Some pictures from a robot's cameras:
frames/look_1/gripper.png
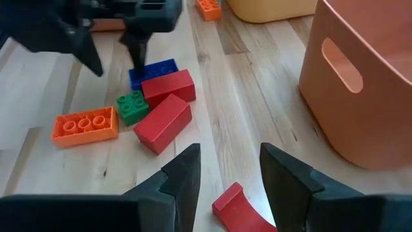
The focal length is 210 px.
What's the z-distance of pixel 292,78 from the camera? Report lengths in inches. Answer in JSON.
{"value_in": 11.6}
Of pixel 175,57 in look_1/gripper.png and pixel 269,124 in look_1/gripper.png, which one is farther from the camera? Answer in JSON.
{"value": "pixel 175,57 in look_1/gripper.png"}
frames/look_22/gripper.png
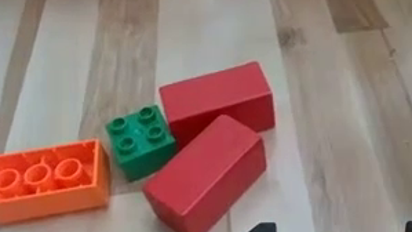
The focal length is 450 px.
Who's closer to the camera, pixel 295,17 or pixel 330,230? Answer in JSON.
{"value": "pixel 330,230"}
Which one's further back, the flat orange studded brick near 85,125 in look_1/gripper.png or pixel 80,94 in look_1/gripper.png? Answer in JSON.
{"value": "pixel 80,94 in look_1/gripper.png"}
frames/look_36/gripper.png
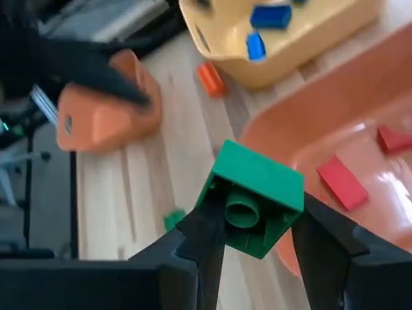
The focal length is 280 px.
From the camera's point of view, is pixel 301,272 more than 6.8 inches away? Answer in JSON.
{"value": false}
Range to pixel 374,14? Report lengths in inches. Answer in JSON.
{"value_in": 14.3}
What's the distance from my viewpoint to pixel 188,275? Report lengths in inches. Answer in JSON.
{"value_in": 2.2}
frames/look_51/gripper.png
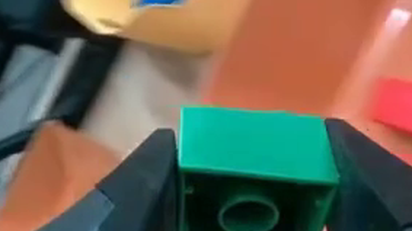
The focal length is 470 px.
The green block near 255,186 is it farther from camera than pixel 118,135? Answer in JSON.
{"value": false}
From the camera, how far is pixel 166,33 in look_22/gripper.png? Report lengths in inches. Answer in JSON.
{"value_in": 13.8}
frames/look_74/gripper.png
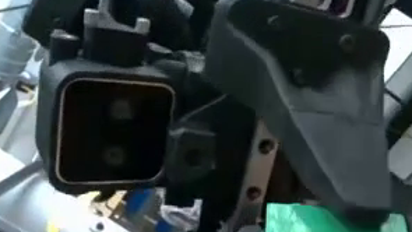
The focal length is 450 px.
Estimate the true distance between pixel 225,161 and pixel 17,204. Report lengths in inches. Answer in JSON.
{"value_in": 175.5}
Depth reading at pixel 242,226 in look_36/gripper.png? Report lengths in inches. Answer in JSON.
{"value_in": 3.8}
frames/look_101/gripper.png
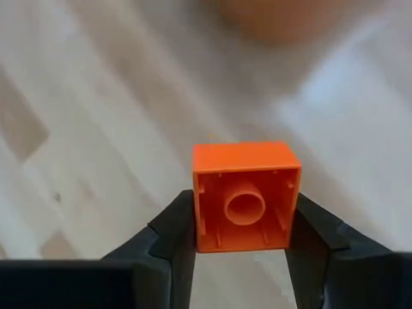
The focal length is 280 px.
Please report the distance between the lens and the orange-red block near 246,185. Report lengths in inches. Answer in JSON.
{"value_in": 3.3}
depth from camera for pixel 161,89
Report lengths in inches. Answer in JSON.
{"value_in": 9.1}
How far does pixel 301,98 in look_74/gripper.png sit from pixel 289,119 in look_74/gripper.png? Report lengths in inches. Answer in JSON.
{"value_in": 0.4}
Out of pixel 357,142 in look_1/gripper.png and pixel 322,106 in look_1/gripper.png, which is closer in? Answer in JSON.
{"value": "pixel 357,142 in look_1/gripper.png"}
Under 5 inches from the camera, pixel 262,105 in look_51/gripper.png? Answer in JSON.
{"value": false}
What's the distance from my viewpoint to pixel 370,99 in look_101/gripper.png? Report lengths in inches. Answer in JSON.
{"value_in": 7.8}
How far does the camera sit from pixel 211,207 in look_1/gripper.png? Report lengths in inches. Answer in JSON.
{"value_in": 7.8}
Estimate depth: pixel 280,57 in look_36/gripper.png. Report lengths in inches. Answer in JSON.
{"value_in": 14.6}
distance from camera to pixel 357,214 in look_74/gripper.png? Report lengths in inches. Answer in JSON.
{"value_in": 3.5}
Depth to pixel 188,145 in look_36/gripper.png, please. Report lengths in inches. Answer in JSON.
{"value_in": 19.1}
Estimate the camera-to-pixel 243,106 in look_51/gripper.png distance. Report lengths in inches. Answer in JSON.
{"value_in": 12.4}
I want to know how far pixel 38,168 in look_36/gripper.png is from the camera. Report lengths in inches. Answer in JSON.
{"value_in": 88.4}
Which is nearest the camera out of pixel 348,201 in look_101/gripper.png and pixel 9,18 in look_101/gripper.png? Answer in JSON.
{"value": "pixel 348,201 in look_101/gripper.png"}
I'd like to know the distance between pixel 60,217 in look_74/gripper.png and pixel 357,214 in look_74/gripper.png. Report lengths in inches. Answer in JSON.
{"value_in": 175.0}
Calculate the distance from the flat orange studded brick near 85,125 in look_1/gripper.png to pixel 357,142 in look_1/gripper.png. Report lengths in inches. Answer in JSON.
{"value_in": 11.1}
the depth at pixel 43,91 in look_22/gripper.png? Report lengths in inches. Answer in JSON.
{"value_in": 12.9}
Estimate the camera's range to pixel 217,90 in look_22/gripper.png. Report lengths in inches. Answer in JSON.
{"value_in": 10.3}
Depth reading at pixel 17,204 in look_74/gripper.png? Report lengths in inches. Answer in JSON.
{"value_in": 166.7}
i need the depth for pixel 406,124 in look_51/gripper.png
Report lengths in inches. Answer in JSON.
{"value_in": 11.3}
